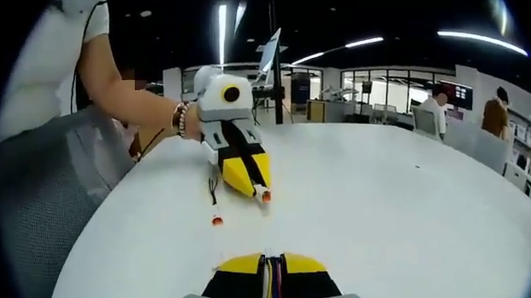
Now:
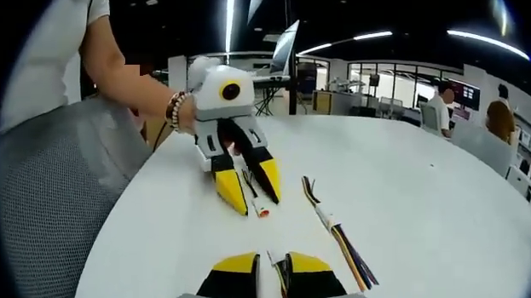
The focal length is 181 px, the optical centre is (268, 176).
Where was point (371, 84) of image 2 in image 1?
[364, 91]
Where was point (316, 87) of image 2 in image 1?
[310, 96]
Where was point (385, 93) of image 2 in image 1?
[379, 99]
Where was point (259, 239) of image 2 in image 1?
[211, 244]
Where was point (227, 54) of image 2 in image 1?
[221, 65]
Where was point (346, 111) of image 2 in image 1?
[340, 119]
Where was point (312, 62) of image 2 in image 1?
[305, 72]
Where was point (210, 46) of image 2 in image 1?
[205, 58]
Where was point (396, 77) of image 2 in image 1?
[389, 83]
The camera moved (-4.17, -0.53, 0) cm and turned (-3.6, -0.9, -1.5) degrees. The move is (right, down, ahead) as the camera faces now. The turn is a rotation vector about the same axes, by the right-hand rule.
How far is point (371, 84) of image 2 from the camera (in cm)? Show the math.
In image 1: (364, 91)
Lens distortion: too large to triangulate
Depth ≈ 365.9 cm
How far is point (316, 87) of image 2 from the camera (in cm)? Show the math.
In image 1: (310, 96)
Lens distortion: too large to triangulate
Depth ≈ 519.2 cm
